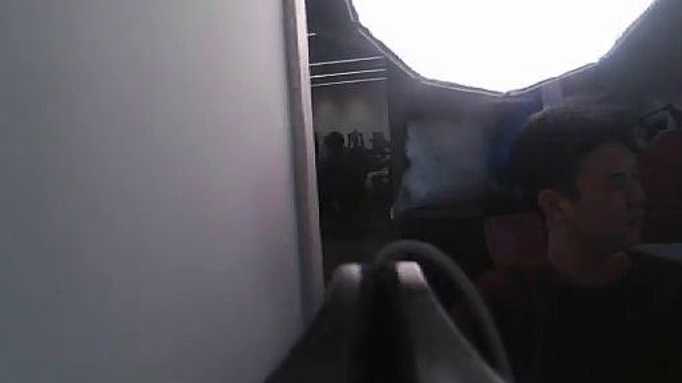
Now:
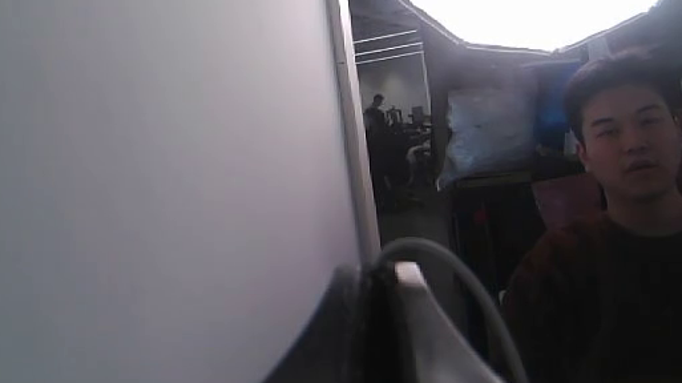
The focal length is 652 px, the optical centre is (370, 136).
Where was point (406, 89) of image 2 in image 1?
[368, 114]
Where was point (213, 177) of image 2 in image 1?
[148, 199]
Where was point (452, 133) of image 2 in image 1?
[409, 163]
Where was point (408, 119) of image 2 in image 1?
[369, 143]
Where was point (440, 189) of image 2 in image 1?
[394, 217]
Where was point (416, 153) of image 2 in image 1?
[374, 179]
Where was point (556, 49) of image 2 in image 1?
[508, 92]
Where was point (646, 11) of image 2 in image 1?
[596, 61]
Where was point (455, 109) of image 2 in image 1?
[413, 140]
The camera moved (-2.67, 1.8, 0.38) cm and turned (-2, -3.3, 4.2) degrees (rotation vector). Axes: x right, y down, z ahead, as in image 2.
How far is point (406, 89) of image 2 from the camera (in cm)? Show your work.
Match in image 1: (368, 114)
Lens distortion: small
With the camera's turn undone = (368, 114) rotated by (2, 3.3, -4.2) degrees = (403, 90)
Parallax in x = 403 - 406 = -3 px, too small to triangulate
Depth ≈ 418.8 cm
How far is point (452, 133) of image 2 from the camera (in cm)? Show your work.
Match in image 1: (409, 163)
Lens distortion: small
With the camera's turn undone = (409, 163) rotated by (2, 3.3, -4.2) degrees = (448, 136)
Parallax in x = 448 - 452 = -4 px, too small to triangulate
Depth ≈ 414.2 cm
